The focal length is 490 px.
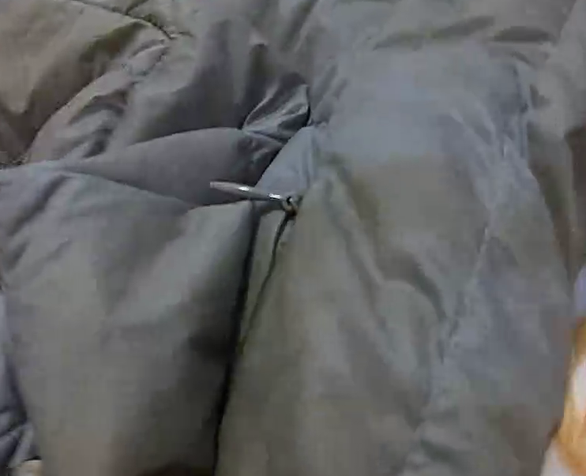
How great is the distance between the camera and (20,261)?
9.5cm

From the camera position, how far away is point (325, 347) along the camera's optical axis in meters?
0.080

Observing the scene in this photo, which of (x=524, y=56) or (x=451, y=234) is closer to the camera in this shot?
(x=451, y=234)

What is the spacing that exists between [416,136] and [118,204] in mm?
63

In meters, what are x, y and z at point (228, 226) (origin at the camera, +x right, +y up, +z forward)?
(-0.014, 0.003, 0.103)

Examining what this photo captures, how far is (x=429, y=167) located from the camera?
88mm

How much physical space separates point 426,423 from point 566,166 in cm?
6.0

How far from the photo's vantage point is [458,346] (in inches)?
2.92

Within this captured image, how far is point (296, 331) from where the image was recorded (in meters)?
0.084

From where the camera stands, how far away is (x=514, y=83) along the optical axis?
0.329 ft

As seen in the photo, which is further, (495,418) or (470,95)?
(470,95)

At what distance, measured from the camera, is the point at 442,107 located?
3.84 inches

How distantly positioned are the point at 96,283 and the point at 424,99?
3.08 inches

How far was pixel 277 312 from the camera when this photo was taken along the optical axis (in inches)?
3.55

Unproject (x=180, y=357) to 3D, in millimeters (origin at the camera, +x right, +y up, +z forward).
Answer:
(-20, -22, 86)

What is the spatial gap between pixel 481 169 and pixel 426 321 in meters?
0.032

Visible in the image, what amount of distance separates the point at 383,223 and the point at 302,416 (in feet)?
0.120

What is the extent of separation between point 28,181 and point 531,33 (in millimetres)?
129

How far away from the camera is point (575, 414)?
10.0 cm

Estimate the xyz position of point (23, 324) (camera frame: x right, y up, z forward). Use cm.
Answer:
(-5.5, -1.8, 8.8)
